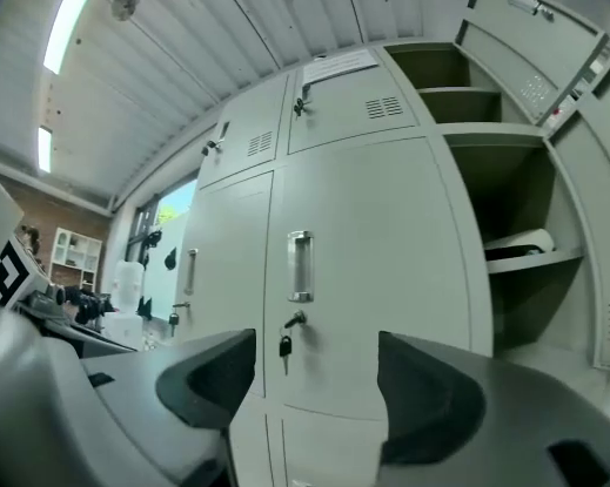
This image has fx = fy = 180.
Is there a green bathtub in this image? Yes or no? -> no
Find a recessed handle and give the pixel. -> (299, 266)
Give the pixel coordinates of a key. -> (287, 344)
